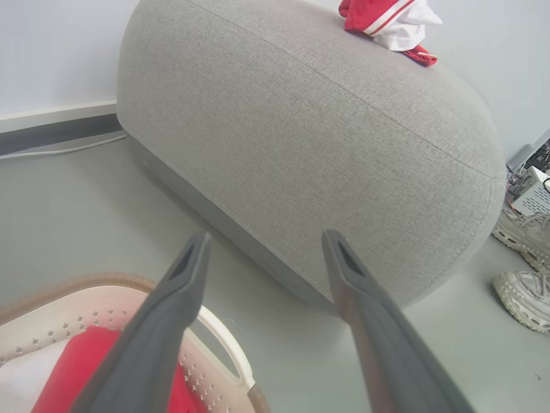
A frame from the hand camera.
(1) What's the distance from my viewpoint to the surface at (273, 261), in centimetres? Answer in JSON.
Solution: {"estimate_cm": 39.6}
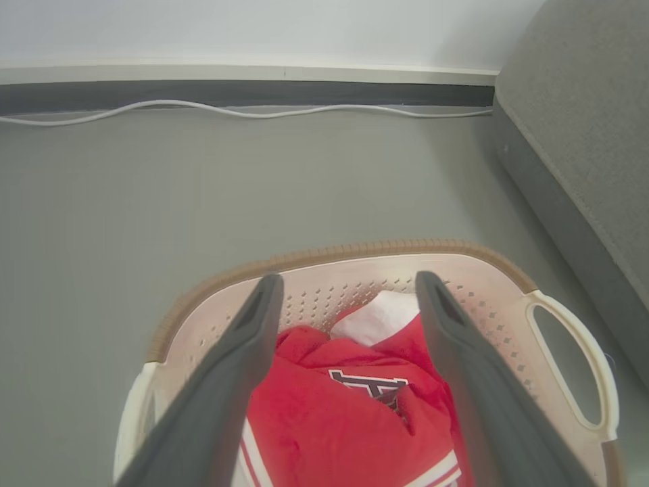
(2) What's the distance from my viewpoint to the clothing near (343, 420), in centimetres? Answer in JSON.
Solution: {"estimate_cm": 24.6}
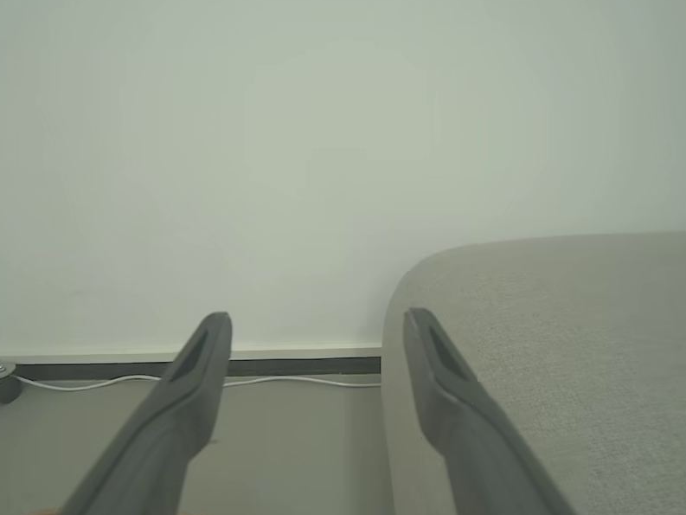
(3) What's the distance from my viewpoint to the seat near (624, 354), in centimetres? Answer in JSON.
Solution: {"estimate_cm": 33.7}
